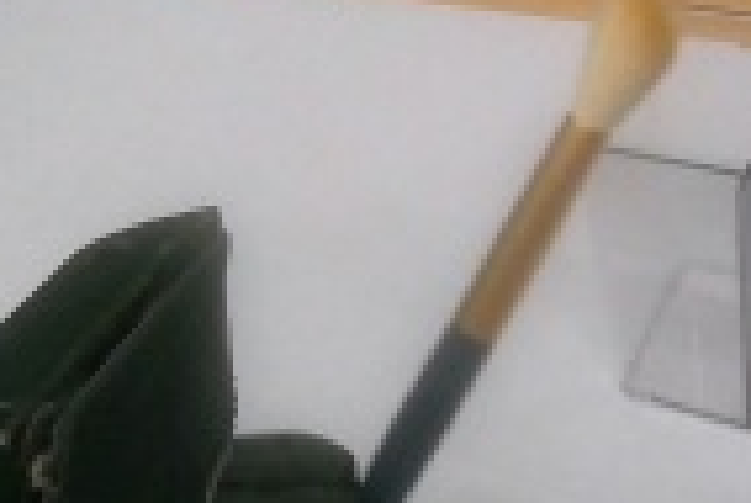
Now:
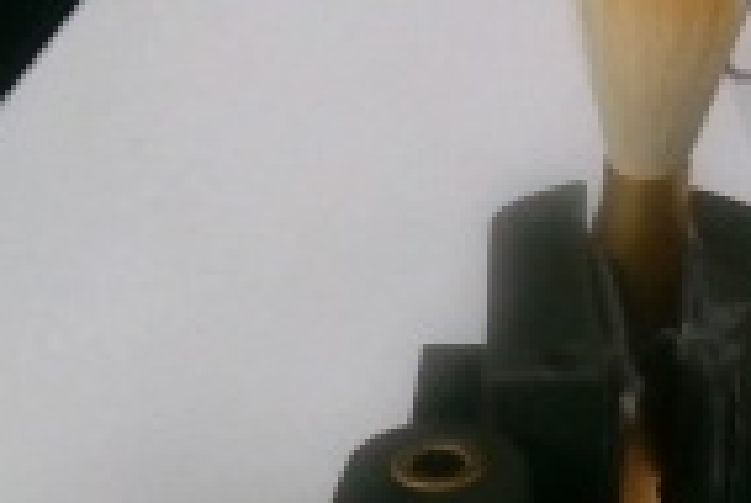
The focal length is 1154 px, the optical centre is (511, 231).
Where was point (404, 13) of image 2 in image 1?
[304, 53]
